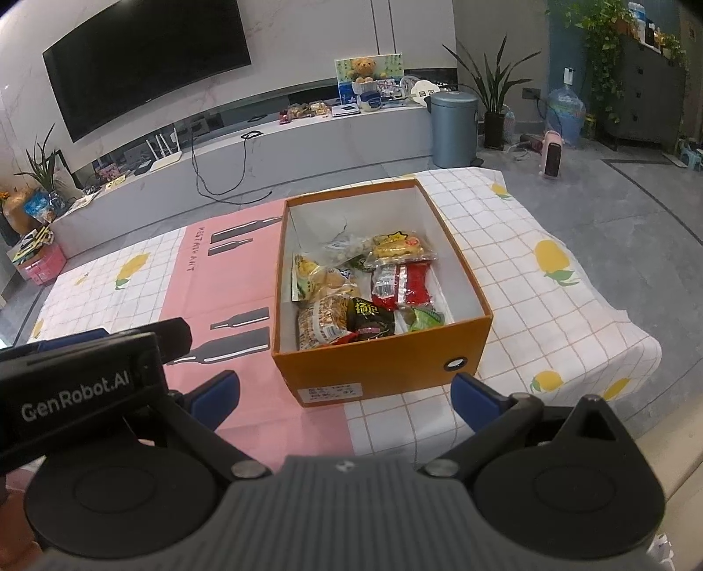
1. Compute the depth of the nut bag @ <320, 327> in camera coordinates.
395 mm
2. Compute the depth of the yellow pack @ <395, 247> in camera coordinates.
472 mm
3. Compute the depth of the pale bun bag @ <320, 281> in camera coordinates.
458 mm
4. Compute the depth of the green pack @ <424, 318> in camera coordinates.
383 mm
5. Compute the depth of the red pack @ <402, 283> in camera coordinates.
442 mm
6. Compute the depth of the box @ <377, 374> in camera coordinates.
327 mm
